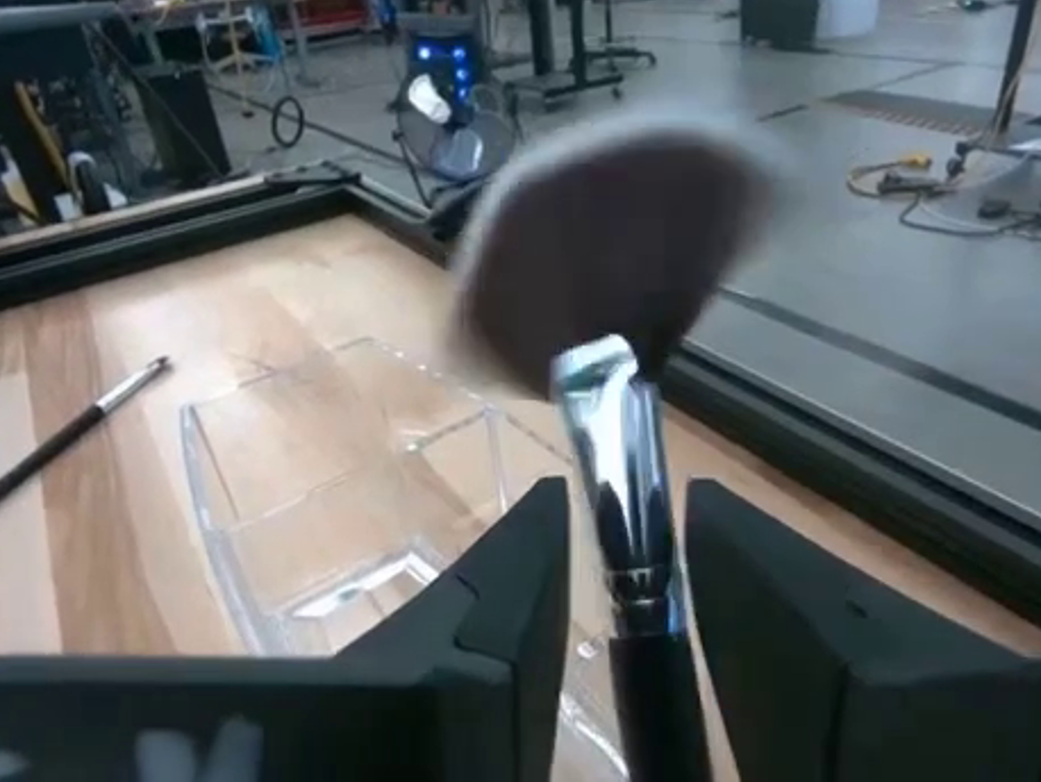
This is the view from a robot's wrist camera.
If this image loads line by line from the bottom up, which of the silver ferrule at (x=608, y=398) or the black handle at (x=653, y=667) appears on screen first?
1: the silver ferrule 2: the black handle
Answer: 2
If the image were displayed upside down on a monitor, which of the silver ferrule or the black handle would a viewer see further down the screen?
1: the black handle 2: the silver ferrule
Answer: 2
